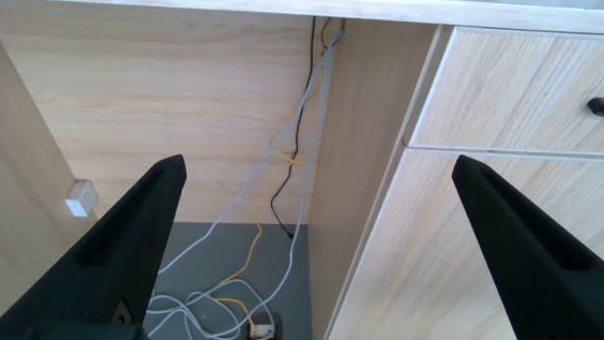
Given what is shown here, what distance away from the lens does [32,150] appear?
2.995 feet

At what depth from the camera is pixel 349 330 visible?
714mm

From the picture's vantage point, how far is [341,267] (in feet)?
2.060

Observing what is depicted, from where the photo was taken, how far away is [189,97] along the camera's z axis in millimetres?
913

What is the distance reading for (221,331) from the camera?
1024 millimetres

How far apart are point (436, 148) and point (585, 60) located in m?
0.131

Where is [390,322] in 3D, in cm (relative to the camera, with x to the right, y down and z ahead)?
(16.4, 28.3, 67.3)

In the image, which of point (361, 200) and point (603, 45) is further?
point (361, 200)

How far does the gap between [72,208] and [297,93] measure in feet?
2.453

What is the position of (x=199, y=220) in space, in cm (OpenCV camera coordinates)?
(-35.4, 17.7, 125.6)

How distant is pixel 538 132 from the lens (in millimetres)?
352

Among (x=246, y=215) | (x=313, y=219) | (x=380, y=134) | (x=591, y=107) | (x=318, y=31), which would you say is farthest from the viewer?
(x=246, y=215)

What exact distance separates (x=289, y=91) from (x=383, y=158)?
0.536 m

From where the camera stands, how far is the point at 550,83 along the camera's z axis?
12.38 inches

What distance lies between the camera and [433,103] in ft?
1.065

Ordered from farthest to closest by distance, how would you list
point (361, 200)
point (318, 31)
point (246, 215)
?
point (246, 215), point (318, 31), point (361, 200)

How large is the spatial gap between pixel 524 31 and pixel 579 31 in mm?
41

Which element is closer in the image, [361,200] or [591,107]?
[591,107]

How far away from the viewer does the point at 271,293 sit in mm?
1102

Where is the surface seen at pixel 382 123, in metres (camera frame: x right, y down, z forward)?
(0.094, -0.053, 0.427)

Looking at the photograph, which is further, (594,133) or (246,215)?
(246,215)

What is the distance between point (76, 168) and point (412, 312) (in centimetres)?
100.9

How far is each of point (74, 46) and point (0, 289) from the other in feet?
1.902
